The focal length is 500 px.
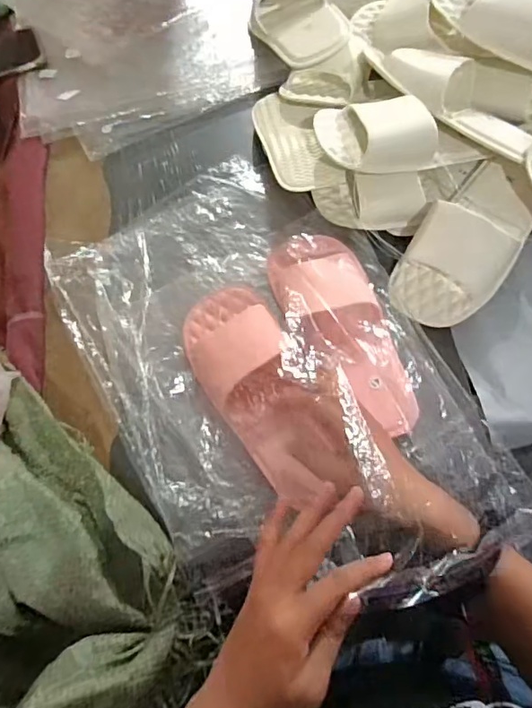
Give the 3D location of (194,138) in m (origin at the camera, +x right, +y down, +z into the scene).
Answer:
(-0.090, -0.283, 0.627)

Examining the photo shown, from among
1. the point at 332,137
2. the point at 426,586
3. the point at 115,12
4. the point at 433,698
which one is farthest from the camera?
the point at 115,12

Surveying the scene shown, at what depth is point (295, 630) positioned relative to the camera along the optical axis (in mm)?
310

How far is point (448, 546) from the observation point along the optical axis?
347 mm

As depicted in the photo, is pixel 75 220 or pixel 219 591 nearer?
pixel 219 591

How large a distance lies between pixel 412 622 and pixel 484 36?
60.7 centimetres

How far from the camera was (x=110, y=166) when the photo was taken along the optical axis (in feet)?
2.046

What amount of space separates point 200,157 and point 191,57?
178mm

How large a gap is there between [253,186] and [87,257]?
207 millimetres

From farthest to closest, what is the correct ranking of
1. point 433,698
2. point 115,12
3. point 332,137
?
point 115,12 > point 332,137 > point 433,698

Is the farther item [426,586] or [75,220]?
[75,220]

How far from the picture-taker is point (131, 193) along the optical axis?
607 millimetres

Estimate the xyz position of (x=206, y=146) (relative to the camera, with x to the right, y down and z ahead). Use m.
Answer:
(-0.073, -0.269, 0.620)

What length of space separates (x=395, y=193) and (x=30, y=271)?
16.29 inches

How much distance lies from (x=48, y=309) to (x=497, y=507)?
1.570 feet

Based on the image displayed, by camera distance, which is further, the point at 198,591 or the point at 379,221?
the point at 379,221

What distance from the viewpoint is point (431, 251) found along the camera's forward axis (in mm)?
511

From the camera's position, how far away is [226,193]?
1.925 feet

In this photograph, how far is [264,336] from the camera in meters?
0.505

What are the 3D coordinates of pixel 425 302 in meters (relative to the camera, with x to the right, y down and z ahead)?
(0.172, -0.058, 0.517)

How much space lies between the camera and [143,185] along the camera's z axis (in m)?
0.610

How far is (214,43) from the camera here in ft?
2.247

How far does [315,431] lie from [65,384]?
0.905 feet
